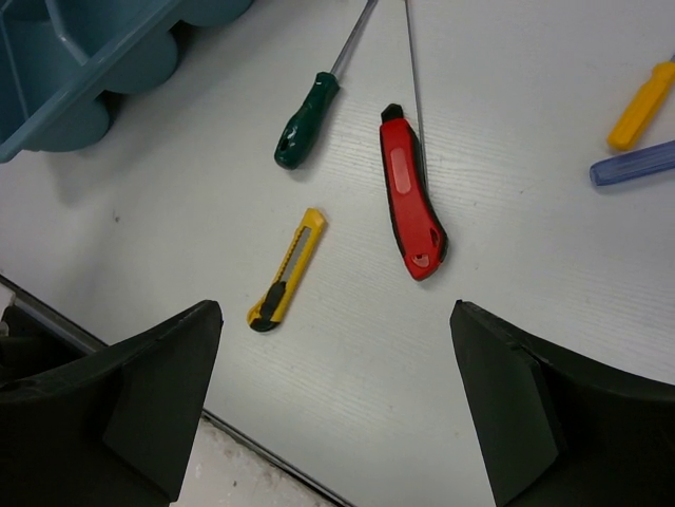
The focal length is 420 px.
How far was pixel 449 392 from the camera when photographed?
323 mm

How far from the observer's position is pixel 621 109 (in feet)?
0.995

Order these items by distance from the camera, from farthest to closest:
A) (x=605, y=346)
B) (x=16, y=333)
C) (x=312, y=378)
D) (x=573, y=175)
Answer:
(x=16, y=333) > (x=312, y=378) > (x=573, y=175) > (x=605, y=346)

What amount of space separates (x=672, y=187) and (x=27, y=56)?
0.744 metres

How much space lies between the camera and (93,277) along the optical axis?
498mm

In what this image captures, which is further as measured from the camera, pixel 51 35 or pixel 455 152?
pixel 51 35

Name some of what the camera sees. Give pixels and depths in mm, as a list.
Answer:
- orange screwdriver (639, 106): 287 mm
- blue screwdriver (633, 164): 285 mm

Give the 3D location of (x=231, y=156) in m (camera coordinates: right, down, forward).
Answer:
(-0.109, -0.101, 0.441)

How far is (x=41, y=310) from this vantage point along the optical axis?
1.717ft

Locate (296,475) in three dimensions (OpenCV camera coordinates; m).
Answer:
(-0.033, 0.198, 0.366)

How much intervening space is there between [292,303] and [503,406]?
0.975 ft

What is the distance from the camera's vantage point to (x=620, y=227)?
0.962 feet

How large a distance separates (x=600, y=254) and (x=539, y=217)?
49mm

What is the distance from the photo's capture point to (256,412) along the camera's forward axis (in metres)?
0.386

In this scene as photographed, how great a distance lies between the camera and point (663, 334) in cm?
27.5

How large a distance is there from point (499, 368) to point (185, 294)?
391mm

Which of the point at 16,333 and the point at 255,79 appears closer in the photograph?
the point at 255,79

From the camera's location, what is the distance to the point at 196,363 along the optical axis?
0.125 meters
